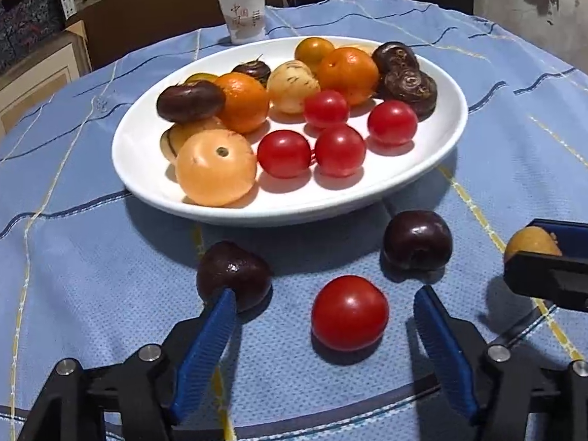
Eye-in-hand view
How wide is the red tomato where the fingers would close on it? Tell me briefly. I'd say 3.0 centimetres.
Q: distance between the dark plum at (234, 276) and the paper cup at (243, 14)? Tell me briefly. About 39.9 centimetres apart.
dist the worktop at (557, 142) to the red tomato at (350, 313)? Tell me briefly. It's about 24.6 centimetres.
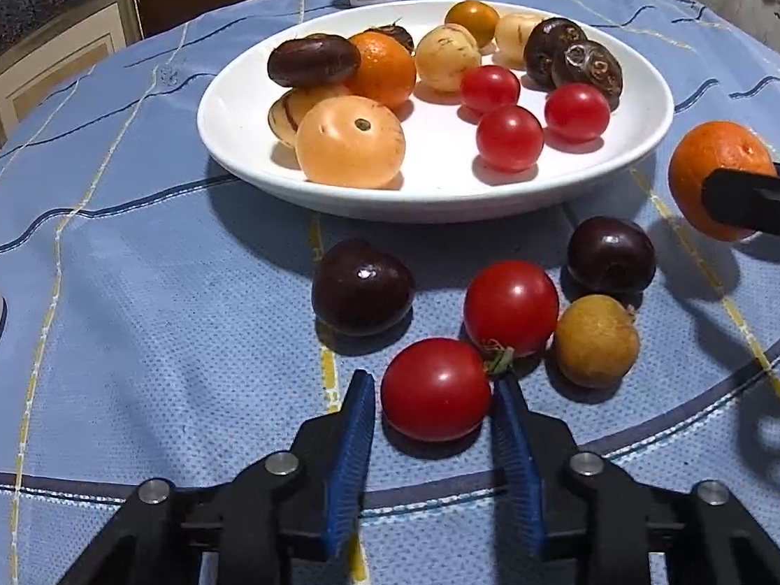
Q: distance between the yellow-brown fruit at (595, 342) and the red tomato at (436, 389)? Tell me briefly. About 4.8 centimetres apart.
